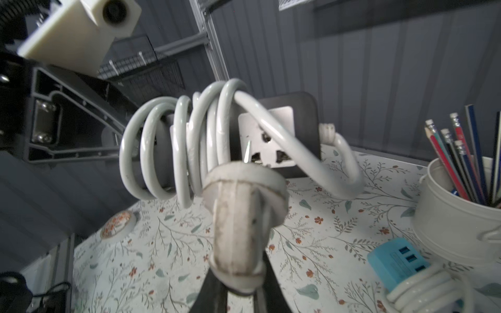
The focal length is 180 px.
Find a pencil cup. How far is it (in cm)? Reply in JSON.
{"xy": [442, 218], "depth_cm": 23.6}
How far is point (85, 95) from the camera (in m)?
0.116
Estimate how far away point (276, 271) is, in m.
0.314
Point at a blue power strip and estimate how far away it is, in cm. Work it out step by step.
Location: (395, 261)
Endpoints: (376, 273), (414, 249)
Span in the image = √((414 - 376)² + (273 - 249)²) = 45 px
Physical span ≈ 5.6 cm
Depth = focal length · physical span / span in the image = 180 · 5.6 / 45 = 22.4 cm
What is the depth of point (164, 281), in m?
0.363
